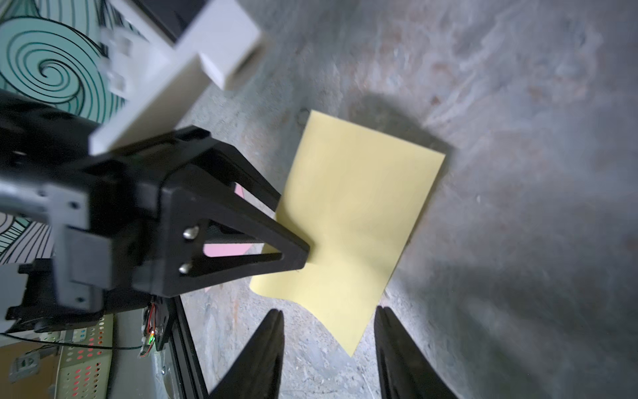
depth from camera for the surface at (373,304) 12.3 centimetres.
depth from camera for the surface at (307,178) 13.8 centimetres.
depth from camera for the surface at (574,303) 7.6 centimetres.
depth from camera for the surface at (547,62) 8.8 centimetres.
